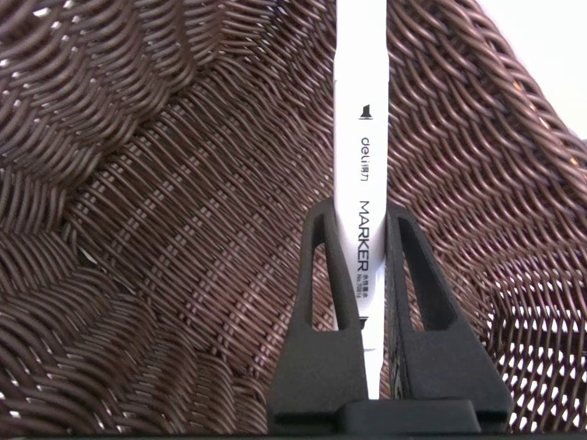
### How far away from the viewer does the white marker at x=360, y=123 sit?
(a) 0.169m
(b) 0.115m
(b)

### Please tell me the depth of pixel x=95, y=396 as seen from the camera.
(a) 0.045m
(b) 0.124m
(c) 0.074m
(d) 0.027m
(b)

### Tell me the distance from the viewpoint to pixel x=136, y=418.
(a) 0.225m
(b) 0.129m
(b)

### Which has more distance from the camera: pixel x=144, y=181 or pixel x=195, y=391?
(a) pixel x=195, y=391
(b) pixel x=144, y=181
(b)

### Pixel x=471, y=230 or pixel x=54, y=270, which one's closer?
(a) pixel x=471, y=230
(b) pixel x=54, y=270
(b)

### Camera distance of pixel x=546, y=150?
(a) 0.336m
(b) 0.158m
(b)

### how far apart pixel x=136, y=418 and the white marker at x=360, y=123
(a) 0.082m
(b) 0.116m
(b)

